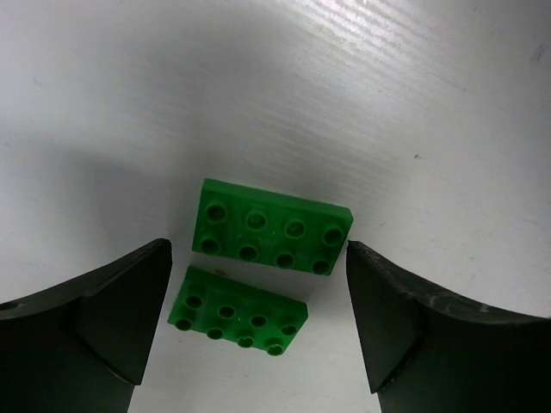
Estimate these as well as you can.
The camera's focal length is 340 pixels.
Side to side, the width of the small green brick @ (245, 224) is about 32 mm.
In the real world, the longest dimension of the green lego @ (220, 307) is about 60 mm.
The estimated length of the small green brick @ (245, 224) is 61 mm.
